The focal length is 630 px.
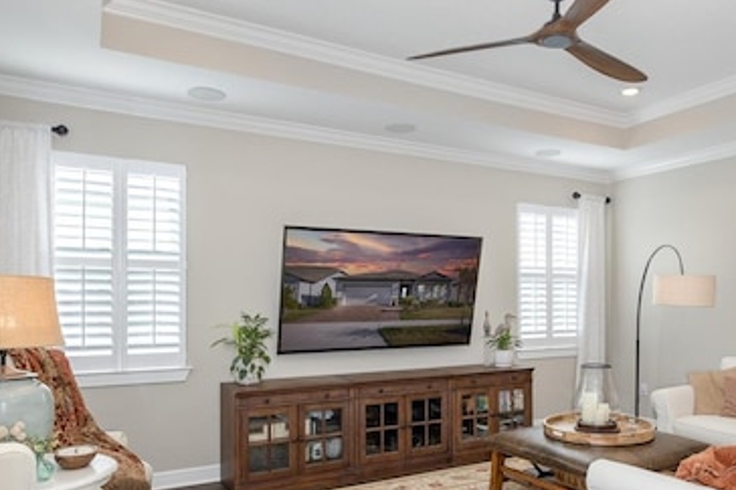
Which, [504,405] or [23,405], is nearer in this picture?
[23,405]

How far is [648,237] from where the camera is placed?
620cm

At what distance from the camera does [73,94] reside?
15.2ft

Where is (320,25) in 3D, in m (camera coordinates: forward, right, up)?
(4.08, -0.27, 1.34)

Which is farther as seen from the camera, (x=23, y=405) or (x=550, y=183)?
(x=550, y=183)

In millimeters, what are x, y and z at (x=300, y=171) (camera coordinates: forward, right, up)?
(5259, -521, 579)

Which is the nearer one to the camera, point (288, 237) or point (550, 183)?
point (288, 237)

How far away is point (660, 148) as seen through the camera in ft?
18.1

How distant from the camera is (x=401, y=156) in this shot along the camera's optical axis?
18.6 feet

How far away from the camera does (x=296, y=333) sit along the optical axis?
5068 mm

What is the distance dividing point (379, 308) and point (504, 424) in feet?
5.04

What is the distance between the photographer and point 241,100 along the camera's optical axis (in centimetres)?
463

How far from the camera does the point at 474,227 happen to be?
5933 millimetres

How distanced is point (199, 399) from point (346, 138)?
7.82ft

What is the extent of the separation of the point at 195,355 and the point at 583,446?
2869 mm

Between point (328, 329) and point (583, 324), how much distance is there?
2783mm

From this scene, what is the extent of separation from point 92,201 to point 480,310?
11.0ft

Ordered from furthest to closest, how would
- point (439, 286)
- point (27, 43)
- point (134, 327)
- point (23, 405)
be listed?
point (439, 286), point (134, 327), point (27, 43), point (23, 405)

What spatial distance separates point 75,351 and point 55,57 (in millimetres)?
1872

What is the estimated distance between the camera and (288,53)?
14.2ft

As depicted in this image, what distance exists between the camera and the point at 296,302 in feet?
16.6

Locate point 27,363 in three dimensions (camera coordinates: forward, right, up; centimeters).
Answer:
(372, -187, -67)

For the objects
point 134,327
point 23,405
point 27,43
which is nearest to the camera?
point 23,405
